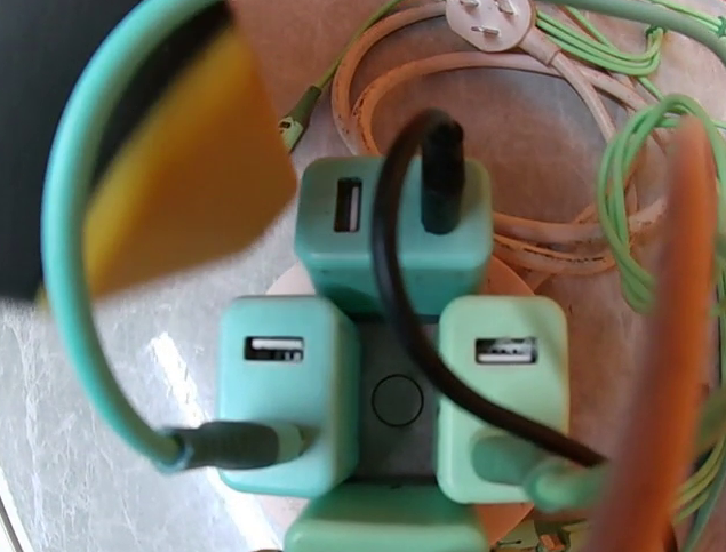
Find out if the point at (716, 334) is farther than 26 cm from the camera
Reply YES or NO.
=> NO
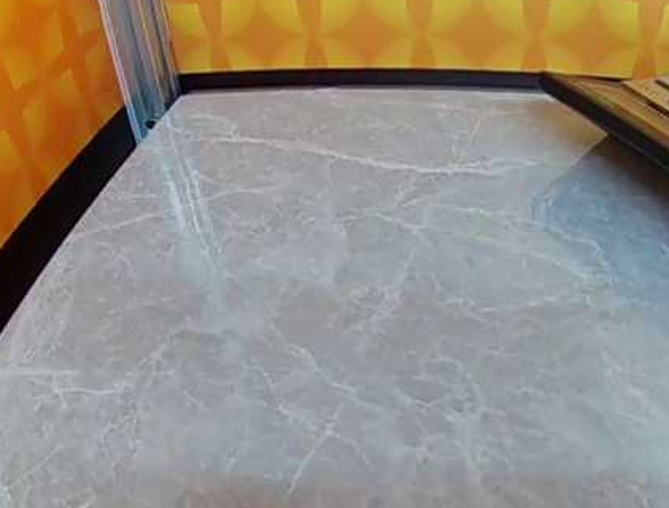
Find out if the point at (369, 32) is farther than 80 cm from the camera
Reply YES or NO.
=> NO
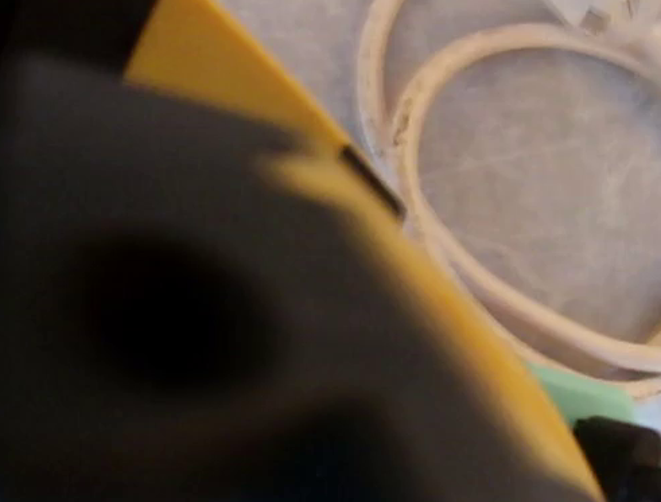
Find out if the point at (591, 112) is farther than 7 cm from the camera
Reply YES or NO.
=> YES
